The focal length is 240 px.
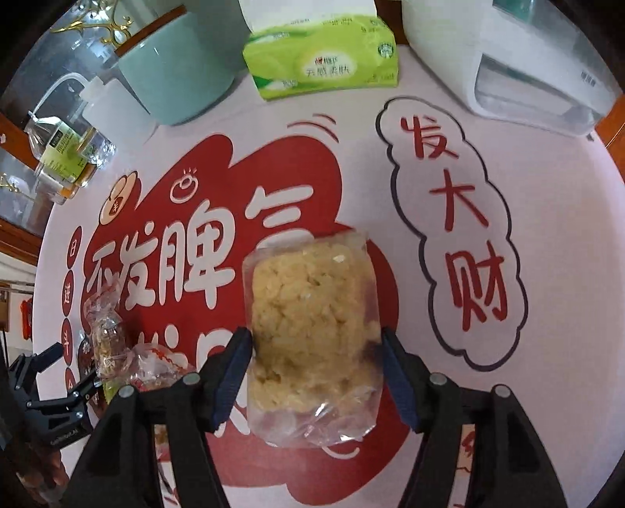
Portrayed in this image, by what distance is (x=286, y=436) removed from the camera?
0.330 ft

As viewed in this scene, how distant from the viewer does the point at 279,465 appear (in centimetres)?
11.0

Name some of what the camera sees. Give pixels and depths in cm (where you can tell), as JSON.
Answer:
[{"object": "green tissue pack", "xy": [324, 63], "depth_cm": 14.2}, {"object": "teal canister", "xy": [176, 74]}]

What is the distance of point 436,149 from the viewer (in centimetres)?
14.2

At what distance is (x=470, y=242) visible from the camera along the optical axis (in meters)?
0.123

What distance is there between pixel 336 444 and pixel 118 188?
0.333 m

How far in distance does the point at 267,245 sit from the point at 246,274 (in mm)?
23

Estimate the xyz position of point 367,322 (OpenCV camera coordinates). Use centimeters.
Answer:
(2.5, 2.5, 10.6)

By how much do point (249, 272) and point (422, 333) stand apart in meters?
0.103

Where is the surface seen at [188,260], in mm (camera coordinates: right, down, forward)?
(-90, -6, 155)

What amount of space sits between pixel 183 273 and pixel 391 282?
5.45 inches

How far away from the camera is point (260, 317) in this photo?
4.40 inches

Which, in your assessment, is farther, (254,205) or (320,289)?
(254,205)

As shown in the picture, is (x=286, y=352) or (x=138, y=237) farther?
(x=138, y=237)

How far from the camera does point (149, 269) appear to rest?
0.529 ft

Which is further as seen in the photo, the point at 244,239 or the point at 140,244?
the point at 140,244

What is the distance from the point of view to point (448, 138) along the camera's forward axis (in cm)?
14.3

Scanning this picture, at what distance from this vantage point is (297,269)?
11.4 centimetres
